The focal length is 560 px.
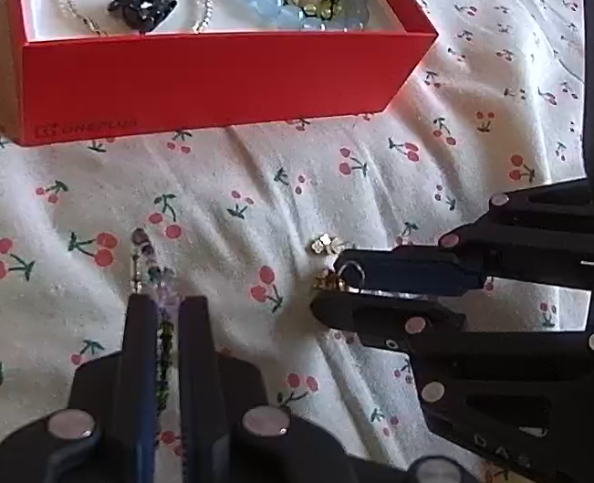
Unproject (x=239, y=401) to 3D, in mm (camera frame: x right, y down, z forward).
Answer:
(-9, 27, 91)

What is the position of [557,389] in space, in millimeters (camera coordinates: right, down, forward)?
(73, 41, 139)

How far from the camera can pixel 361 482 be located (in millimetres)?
79

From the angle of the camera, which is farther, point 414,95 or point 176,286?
point 414,95

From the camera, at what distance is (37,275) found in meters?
0.174

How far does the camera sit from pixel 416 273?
8.12 inches

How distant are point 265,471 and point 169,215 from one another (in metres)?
0.142

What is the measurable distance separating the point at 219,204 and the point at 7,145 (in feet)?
0.280

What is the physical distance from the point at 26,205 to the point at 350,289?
0.128 metres

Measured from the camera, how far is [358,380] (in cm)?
21.1

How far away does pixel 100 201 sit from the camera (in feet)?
0.651

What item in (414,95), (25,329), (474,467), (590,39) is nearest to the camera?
(590,39)

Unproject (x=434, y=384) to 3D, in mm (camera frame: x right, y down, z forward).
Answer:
(42, 43, 162)

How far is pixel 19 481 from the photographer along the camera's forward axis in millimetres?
63

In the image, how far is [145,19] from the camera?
7.56 inches

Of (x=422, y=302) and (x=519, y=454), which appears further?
(x=422, y=302)

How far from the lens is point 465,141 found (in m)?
0.282

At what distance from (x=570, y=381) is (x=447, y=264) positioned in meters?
0.071

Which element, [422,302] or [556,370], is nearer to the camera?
[556,370]

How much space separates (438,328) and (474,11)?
261mm

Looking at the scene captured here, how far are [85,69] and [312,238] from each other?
11.2 centimetres

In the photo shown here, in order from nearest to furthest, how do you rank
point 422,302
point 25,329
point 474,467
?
point 25,329
point 422,302
point 474,467

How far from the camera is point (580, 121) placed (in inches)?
13.42
